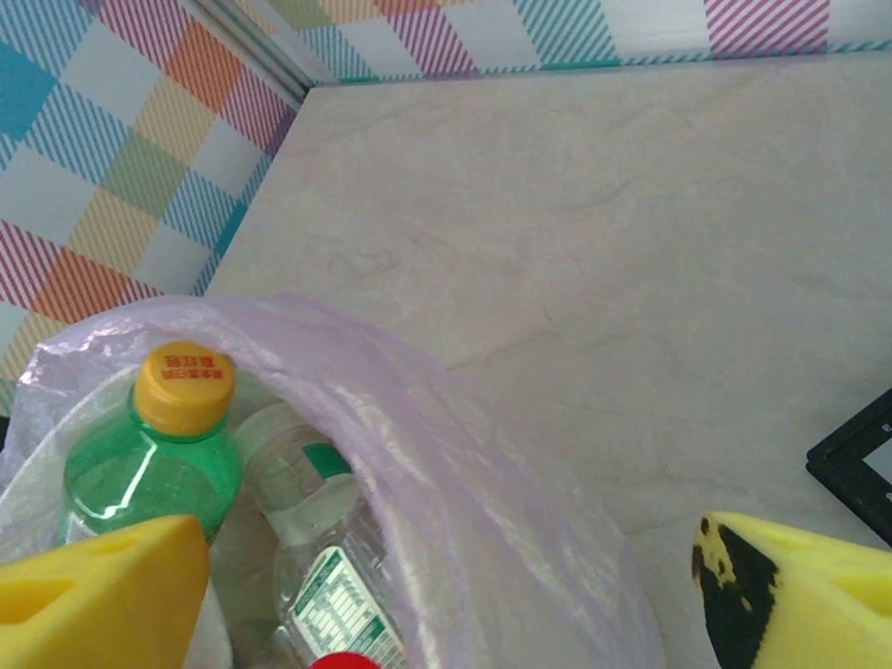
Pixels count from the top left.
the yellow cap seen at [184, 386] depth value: 17 centimetres
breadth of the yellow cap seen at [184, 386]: 3 centimetres
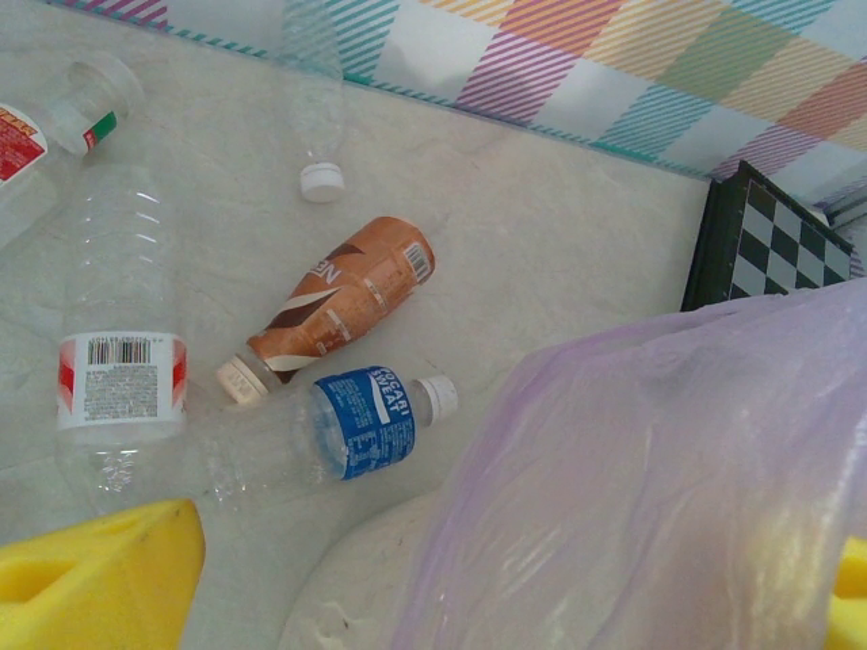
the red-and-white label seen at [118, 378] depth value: 27 centimetres
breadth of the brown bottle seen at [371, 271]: 5 centimetres
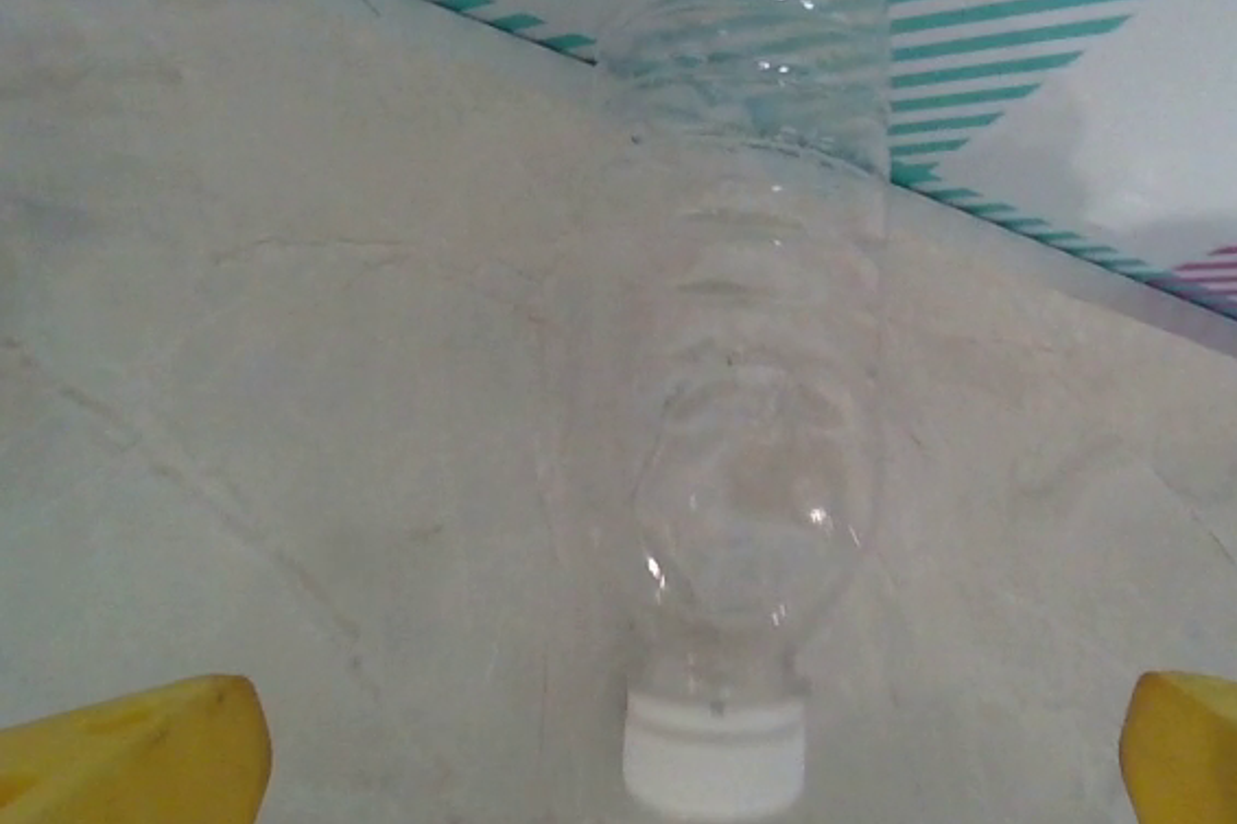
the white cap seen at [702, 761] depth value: 14 centimetres
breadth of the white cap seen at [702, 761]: 2 centimetres
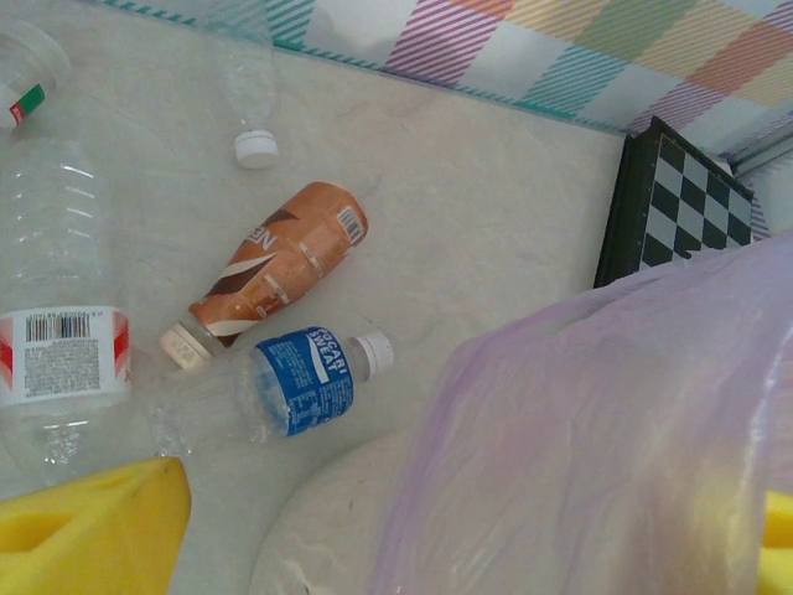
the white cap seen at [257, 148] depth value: 38 centimetres
